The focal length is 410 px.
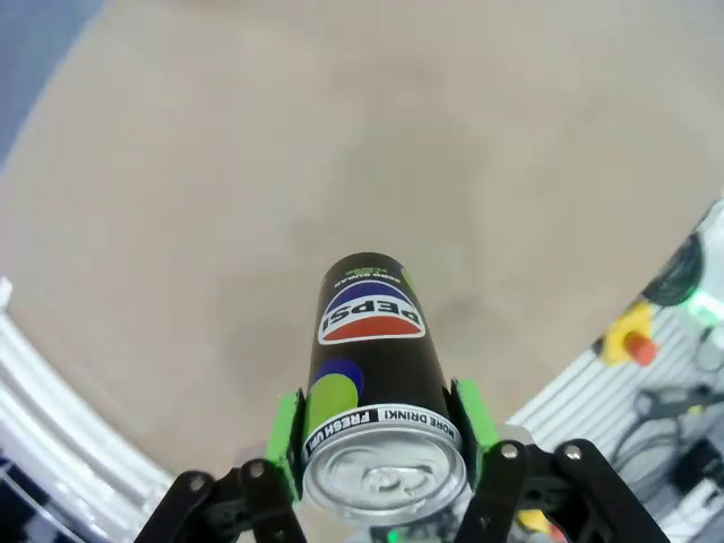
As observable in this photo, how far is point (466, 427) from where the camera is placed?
4.88 inches

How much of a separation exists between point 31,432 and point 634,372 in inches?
35.87

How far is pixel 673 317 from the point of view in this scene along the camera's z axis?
1.727 feet

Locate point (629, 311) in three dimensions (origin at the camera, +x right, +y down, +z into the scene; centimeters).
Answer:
(34.4, 2.5, 46.8)

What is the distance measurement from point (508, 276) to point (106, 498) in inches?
22.98

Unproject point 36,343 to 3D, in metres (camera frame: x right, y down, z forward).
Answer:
(-0.392, 0.060, 0.365)

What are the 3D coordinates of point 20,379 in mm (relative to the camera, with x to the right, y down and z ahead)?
(-445, 111, 377)

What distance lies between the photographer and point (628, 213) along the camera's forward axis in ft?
1.119

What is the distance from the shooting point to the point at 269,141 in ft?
1.036

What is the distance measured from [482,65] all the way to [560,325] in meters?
0.254

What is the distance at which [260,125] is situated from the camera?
0.311 meters

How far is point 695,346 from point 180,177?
2.566ft

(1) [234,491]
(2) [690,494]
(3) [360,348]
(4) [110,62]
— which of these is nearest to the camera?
(1) [234,491]

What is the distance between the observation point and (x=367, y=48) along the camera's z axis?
295 mm

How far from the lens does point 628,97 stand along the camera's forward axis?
307 mm

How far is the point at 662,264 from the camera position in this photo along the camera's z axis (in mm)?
358

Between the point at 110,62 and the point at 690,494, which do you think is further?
the point at 690,494

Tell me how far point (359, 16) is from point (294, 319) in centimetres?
27.1

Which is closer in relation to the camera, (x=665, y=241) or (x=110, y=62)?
(x=110, y=62)

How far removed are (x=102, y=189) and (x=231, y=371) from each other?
21.7 centimetres

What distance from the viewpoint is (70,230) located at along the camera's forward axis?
32.8 cm

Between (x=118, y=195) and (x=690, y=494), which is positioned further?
(x=690, y=494)

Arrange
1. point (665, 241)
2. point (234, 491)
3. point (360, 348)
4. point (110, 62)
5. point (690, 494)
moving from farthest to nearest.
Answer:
point (690, 494)
point (665, 241)
point (110, 62)
point (360, 348)
point (234, 491)
